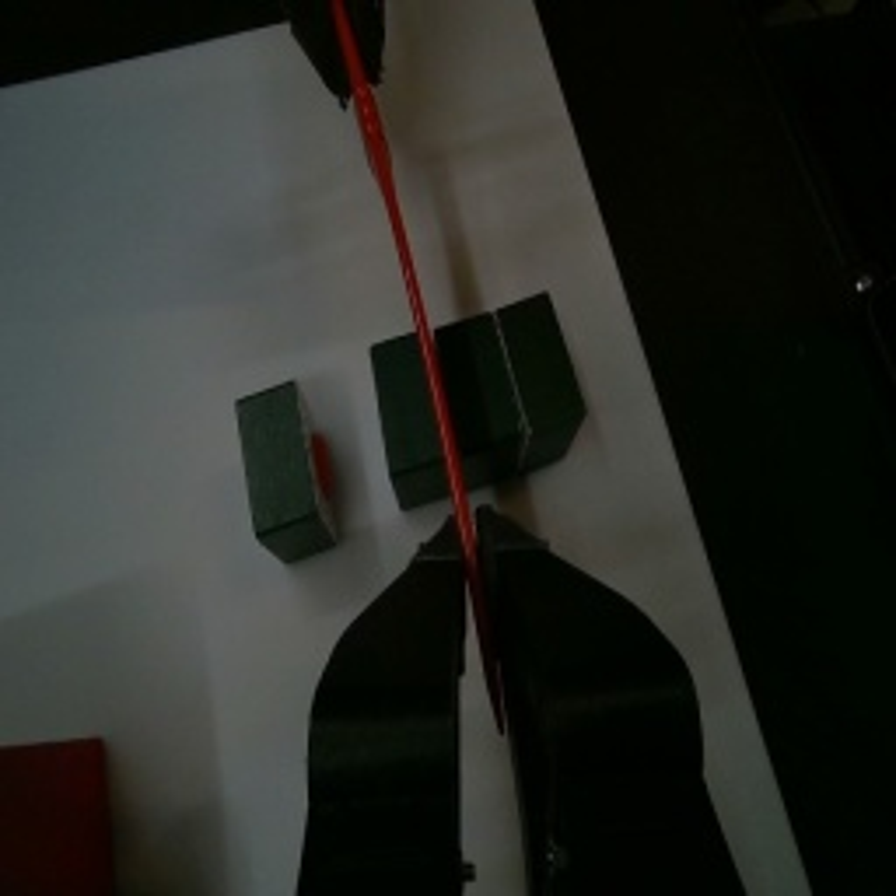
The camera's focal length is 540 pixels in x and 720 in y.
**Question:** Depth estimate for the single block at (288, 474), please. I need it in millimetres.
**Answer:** 170 millimetres.

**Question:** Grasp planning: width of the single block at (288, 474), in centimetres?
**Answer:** 2.2 centimetres.

